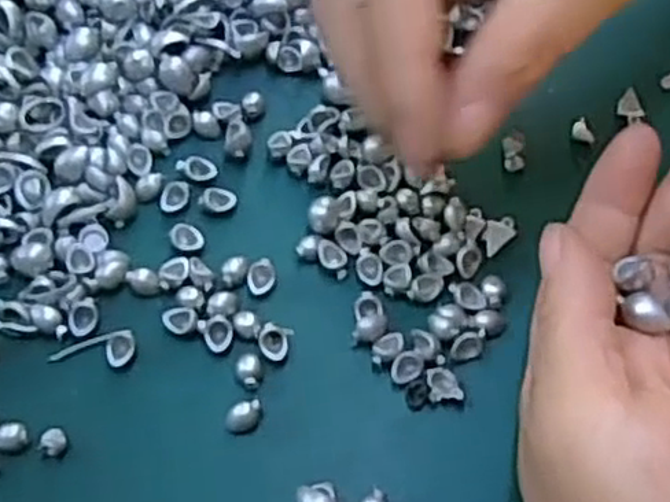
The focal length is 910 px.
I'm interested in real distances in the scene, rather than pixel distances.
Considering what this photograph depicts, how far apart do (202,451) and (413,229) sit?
8.7cm

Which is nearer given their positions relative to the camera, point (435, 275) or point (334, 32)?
point (334, 32)

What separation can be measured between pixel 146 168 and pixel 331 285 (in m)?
0.068

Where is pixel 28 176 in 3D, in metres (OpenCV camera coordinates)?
(-0.090, -0.022, 0.274)

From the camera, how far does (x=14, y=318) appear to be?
0.255 metres

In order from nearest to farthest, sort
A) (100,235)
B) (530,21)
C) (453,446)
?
1. (530,21)
2. (453,446)
3. (100,235)

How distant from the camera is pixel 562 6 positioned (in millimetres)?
210

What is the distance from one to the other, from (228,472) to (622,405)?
106 millimetres

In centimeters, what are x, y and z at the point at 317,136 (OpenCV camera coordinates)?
(-0.5, -3.5, 28.4)

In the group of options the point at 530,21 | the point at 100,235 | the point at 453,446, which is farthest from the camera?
the point at 100,235

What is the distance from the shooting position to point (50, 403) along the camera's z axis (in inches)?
9.66

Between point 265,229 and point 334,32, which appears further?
point 265,229

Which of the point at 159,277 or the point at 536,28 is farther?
the point at 159,277

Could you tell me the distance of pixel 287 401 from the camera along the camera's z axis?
0.809 feet

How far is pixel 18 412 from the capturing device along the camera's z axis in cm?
24.3

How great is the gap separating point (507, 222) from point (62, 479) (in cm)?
14.3

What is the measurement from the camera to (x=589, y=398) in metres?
0.184

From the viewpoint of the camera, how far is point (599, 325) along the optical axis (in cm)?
19.7

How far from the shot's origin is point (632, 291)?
0.226 metres

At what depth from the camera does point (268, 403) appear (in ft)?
0.806

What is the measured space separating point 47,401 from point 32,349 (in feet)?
0.055

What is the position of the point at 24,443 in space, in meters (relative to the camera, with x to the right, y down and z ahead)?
(-0.080, 0.050, 0.238)

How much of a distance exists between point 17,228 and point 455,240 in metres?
0.127
